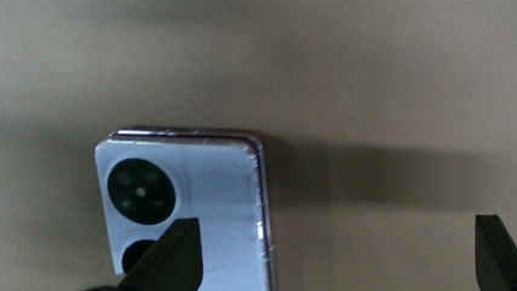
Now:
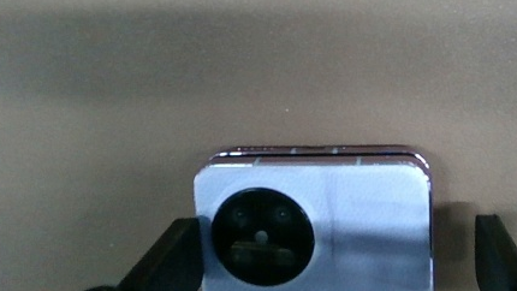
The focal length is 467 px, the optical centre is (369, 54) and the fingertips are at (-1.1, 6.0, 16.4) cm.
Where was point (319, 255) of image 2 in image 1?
[180, 207]
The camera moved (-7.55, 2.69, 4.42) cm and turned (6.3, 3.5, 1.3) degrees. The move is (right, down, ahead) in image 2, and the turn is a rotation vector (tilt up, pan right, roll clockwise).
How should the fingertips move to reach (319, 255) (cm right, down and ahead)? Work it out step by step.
In image 1: (180, 207)
Lens distortion: small
Corrected for the turn = (180, 207) rotated by (-6.3, -3.5, -1.3) degrees = (141, 277)
Parallax in x = 141 - 319 = -178 px
Pixels from centre = 141 - 369 = -228 px
Depth = (focal length * move right - pixels from centre * move ahead) / parallax = (467 * (-7.55) - (-228) * 4.42) / (-178) = (-3525.85 - (-1007.76)) / (-178) = -2518.09 / (-178) = 14.1 cm
Right of the camera = (x - centre x) * depth / focal length = (319 - 369) * 14.1 / 467 = -1.5 cm
Down from the camera = (y - centre y) * depth / focal length = (255 - 54) * 14.1 / 467 = 6.1 cm
Offset = (right, down, depth) - fingertips = (-1.5, 6.1, 14.1) - (-1.1, 6.0, 16.4) = (-0.4, 0.1, -2.3) cm
Between the fingers? yes
